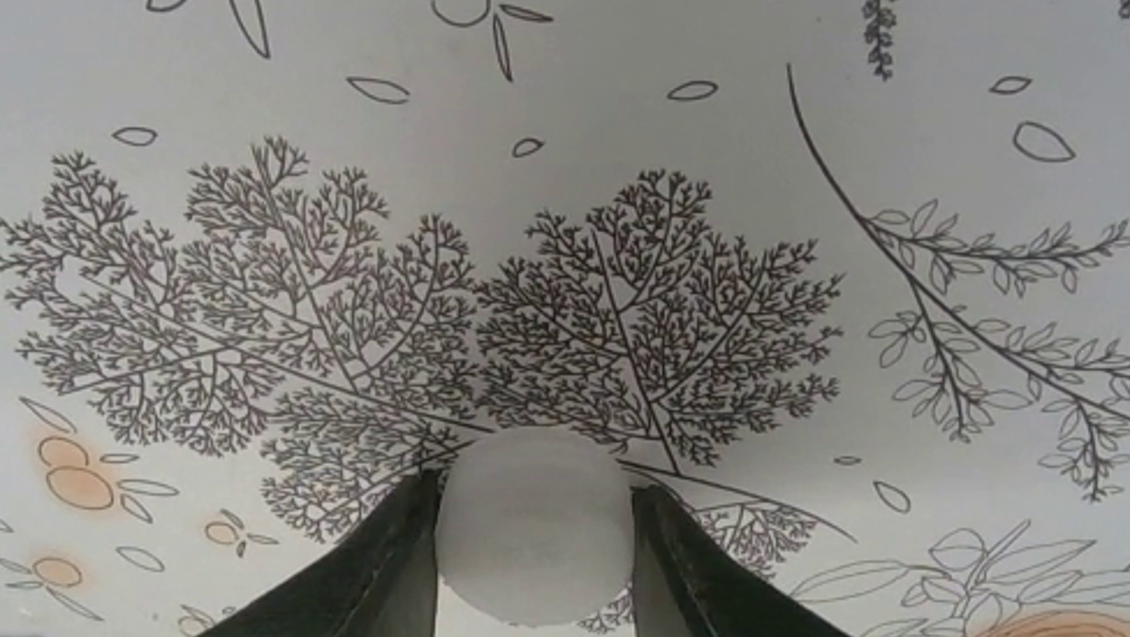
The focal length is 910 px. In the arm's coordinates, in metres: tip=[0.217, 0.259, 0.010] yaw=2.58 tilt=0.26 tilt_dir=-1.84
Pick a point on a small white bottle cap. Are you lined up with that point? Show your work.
Small white bottle cap: pixel (536, 543)
Spot straight below the gripper: (538, 500)
Offset right in the image ≈ 0.001 m
Offset up in the image ≈ 0.002 m
Image right, in the arm's axes = (cos(yaw), sin(yaw)) = (cos(2.58), sin(2.58)) = (-0.846, 0.533)
Image up, in the arm's axes = (-sin(yaw), cos(yaw)) = (-0.533, -0.846)
Move = offset right × image right + offset up × image up = 0.001 × (-0.846, 0.533) + 0.002 × (-0.533, -0.846) = (-0.002, -0.001) m
Goal = tip + move = (0.217, 0.259) + (-0.002, -0.001) = (0.215, 0.258) m
Distance to move = √((-0.002)² + (-0.001)²) = 0.002 m
Lined up (within 0.02 m)? 0.002 < 0.02, so yes
